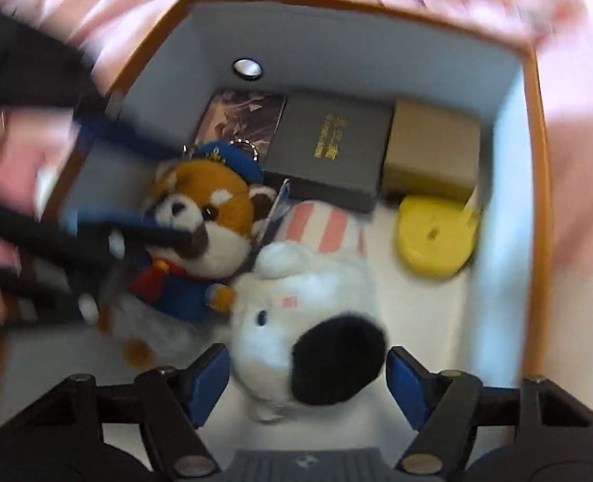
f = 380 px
<question>what depth is the point at column 287, row 137 at
Use inches. Spell it out.</question>
<answer>Ten inches.</answer>
<question>Distance of the point at column 455, row 319 from the lens, in inches? Spell it out.</question>
<answer>Nine inches.</answer>
<question>Pick the nearer of the point at column 93, row 105 and the point at column 233, row 204.</question>
<answer>The point at column 93, row 105.</answer>
<question>Tell me how far into the scene the point at column 477, row 178 sits, measured from the camera. Use inches. Spell it out.</question>
<answer>Eight inches.</answer>
<question>What's the range from the camera to the point at column 494, row 13, in inches? Spell it out.</question>
<answer>Eleven inches.</answer>
<question>How much distance separates the camera from the point at column 528, row 132, in inches? Spell it out.</question>
<answer>Six inches.</answer>
<question>Could you tell me how far apart the point at column 494, row 13 and the point at column 455, row 319 really are, in inches? Spell it out.</question>
<answer>Eleven inches.</answer>
